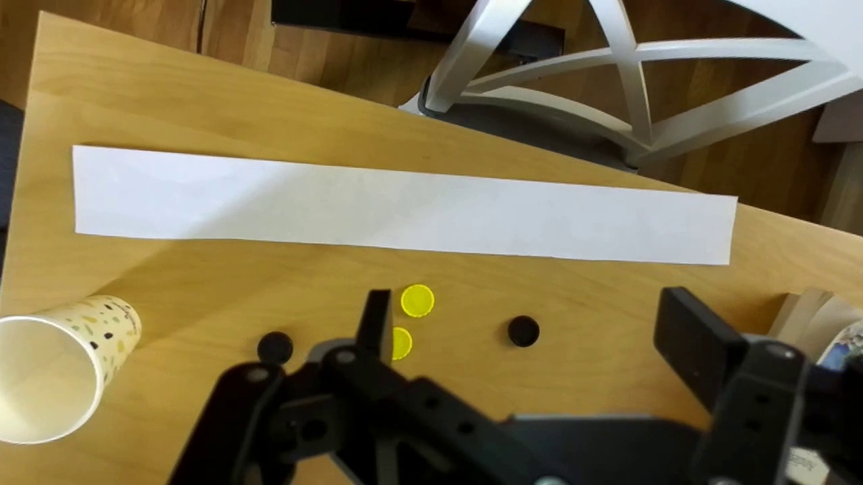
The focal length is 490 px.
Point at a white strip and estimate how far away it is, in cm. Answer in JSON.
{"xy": [404, 209], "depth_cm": 46.9}
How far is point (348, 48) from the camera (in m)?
1.108
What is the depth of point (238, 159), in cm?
43.6
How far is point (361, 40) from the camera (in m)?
1.110
